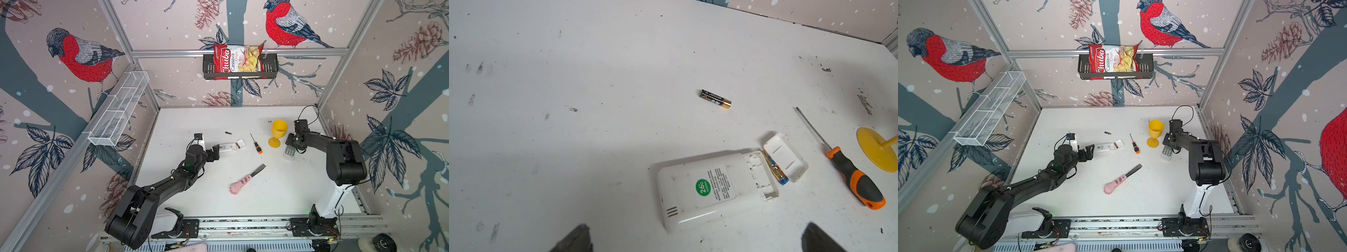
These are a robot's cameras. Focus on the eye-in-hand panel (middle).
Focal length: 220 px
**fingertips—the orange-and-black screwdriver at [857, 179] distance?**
27.9 centimetres

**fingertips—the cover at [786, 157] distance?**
22.2 centimetres

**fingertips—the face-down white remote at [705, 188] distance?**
11.6 centimetres

